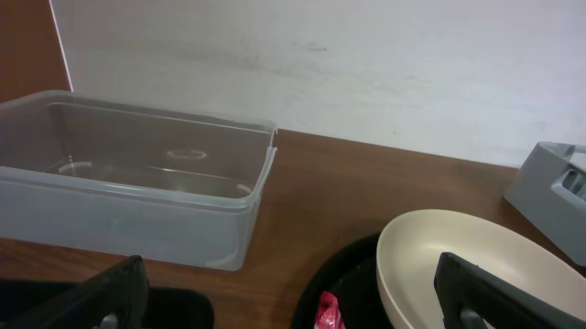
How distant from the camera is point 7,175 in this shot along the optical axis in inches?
9.18

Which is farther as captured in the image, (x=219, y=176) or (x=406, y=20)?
(x=406, y=20)

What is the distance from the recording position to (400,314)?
221 millimetres

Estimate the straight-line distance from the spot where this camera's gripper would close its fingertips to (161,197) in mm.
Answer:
175

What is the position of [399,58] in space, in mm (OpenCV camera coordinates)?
(190, -194, 535)

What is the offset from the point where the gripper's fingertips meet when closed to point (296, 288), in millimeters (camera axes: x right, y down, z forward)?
(3, 88, 198)

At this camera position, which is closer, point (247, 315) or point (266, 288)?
point (247, 315)

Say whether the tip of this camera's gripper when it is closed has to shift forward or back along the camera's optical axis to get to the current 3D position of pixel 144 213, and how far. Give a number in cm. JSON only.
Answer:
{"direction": "forward", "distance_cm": 15.4}

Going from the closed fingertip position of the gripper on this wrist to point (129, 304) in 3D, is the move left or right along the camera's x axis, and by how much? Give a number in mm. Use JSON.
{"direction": "left", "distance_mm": 47}

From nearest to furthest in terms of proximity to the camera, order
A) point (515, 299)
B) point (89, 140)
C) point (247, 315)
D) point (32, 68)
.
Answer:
point (515, 299), point (247, 315), point (89, 140), point (32, 68)

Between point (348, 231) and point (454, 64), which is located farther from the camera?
point (454, 64)

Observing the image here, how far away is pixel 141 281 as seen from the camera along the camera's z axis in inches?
3.61

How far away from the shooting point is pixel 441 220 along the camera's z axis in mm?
333

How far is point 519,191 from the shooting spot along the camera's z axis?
0.473 meters

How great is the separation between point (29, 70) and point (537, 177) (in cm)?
90.0

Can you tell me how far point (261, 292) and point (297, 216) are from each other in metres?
0.125

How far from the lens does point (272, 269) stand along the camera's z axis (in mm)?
310

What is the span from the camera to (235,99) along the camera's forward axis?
0.613 meters

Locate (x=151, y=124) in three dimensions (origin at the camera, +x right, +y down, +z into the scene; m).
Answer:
(-0.193, -0.055, 0.401)

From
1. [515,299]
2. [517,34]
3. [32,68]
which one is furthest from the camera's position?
[32,68]

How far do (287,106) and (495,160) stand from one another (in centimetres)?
44.0

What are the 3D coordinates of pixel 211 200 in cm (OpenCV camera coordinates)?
(-6.6, 2.8, 23.7)

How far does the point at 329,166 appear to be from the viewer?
516 millimetres

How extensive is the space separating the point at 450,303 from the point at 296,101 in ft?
1.776

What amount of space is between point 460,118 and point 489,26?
16.2 cm

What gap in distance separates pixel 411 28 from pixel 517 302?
0.543 metres

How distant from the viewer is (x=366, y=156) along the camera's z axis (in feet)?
1.862
